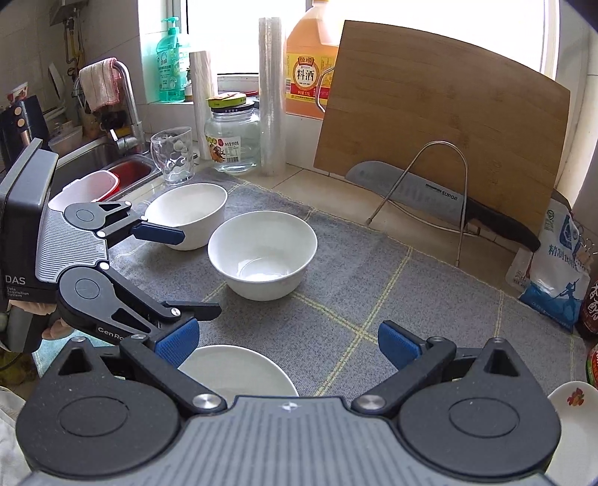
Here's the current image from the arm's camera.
Prompt: Camera distance of the spot at pixel [444, 79] in m? Return JSON.
Response: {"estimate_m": 0.274}

Prompt: How much is the distance from the spot at pixel [526, 280] to the spot at pixel [451, 149] in m? Return JSON.
Response: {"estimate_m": 0.217}

Prompt: Depth to the spot at pixel [451, 149], please. Answer in m. Return JSON.
Response: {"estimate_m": 0.301}

Prompt: Checking: how far is the spot at pixel [83, 251] from my camera right now in m? Return JSON.
Response: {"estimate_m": 0.163}

Prompt: Measure how far the spot at pixel [224, 370] and the spot at pixel [414, 277] are from each other. Answer in m. Return JSON.
Response: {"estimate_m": 0.243}

Prompt: At what distance from the camera does the spot at pixel [344, 300] appear in m? Return JSON.
Response: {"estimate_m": 0.295}

Prompt: camera-to-spot at pixel [526, 280] minus camera-to-spot at pixel [224, 370] in m? Return JSON.
Response: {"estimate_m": 0.081}

